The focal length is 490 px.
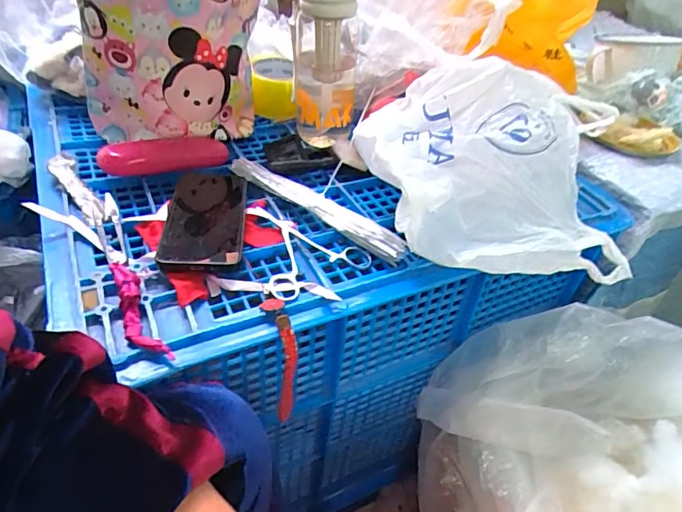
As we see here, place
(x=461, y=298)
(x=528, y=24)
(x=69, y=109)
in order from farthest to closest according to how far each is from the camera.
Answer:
(x=528, y=24) > (x=69, y=109) > (x=461, y=298)

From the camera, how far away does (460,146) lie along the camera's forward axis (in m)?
0.49

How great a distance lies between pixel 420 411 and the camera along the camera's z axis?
0.57m

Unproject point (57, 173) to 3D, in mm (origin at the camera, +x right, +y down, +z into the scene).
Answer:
(-314, -91, 541)

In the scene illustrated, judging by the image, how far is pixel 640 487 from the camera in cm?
50.9

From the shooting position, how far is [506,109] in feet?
1.65

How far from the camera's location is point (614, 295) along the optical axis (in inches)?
26.85

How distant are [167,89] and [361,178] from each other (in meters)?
0.25

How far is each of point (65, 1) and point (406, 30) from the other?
0.43 meters

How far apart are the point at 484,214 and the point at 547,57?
0.34m

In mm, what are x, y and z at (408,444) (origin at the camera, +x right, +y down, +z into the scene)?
(110, 307, 793)

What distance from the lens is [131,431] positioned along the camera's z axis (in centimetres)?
28.0

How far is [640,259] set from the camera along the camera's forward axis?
25.89 inches

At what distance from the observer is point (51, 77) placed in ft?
2.11

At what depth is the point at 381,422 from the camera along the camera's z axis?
0.68 meters

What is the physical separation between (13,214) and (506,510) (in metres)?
0.86

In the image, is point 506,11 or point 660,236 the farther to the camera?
point 660,236

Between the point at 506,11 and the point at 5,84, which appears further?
the point at 5,84

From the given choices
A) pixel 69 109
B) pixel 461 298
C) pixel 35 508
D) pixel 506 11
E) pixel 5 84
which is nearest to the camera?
pixel 35 508

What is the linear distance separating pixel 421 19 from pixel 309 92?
178 mm

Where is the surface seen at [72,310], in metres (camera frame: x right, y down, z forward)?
(-0.238, 0.048, 0.432)

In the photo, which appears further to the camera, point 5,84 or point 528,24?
point 5,84

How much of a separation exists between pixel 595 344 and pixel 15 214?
0.89m
